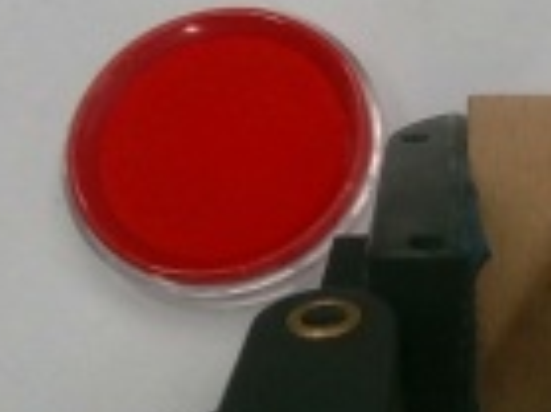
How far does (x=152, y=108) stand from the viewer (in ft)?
0.765

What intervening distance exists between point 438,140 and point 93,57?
0.175 meters

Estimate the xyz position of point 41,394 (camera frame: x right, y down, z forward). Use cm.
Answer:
(-5.4, 4.6, 22.4)

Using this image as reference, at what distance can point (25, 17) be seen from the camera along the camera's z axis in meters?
0.270

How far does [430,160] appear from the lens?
3.82 inches

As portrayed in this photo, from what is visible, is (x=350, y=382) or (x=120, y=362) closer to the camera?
(x=350, y=382)

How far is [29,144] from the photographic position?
253 millimetres

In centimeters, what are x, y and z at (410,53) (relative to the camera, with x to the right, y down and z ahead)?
(3.8, -4.2, 23.7)

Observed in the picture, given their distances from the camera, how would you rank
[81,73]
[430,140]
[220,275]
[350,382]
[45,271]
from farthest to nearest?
[81,73]
[45,271]
[220,275]
[430,140]
[350,382]

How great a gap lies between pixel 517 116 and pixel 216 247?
12.6 cm

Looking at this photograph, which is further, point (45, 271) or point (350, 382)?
point (45, 271)

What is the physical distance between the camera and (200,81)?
0.234m

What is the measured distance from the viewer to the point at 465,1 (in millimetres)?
239

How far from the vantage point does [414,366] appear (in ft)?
0.266

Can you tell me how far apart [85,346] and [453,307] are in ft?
0.531

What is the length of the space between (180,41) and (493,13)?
0.085 m

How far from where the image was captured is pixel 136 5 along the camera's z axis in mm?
263
